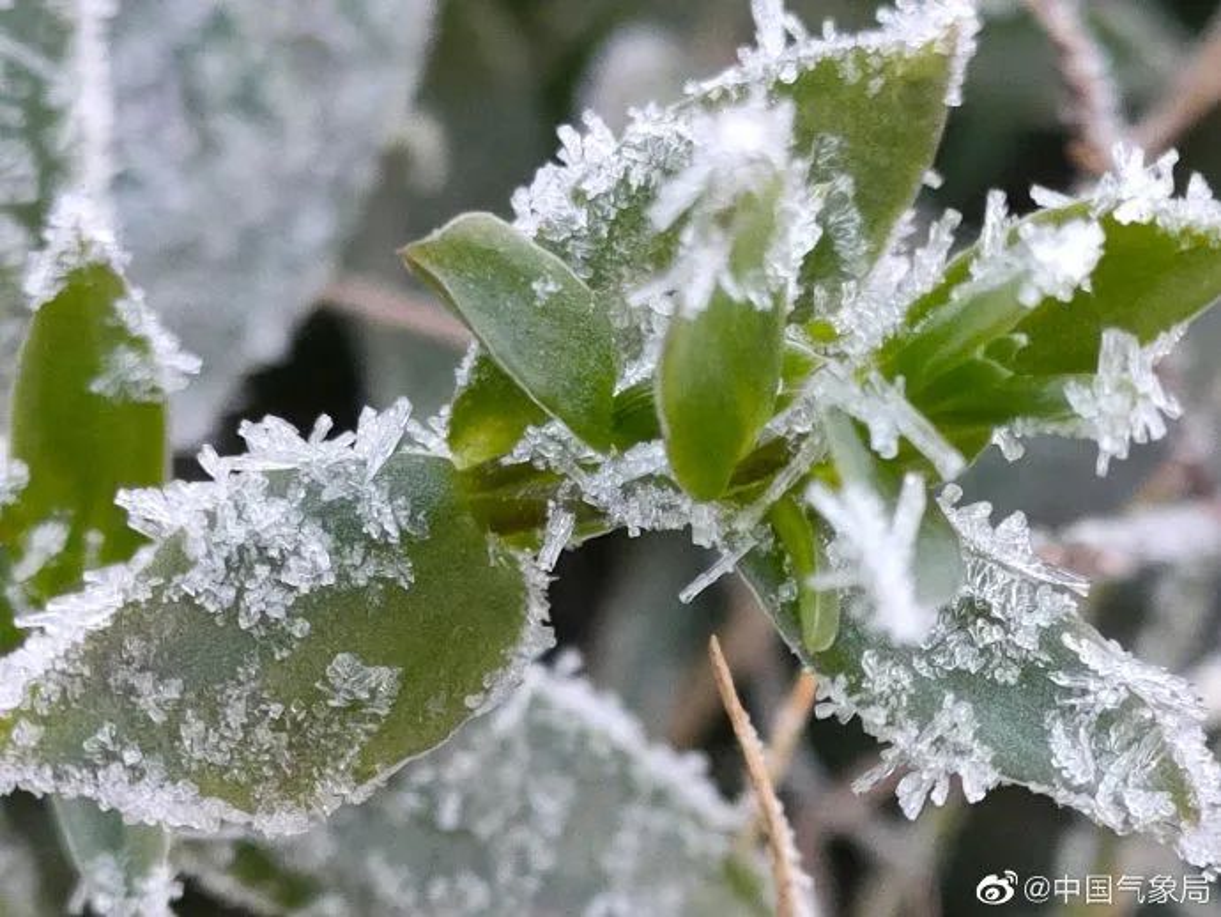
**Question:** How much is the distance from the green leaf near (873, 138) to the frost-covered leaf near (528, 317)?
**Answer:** 0.6 inches

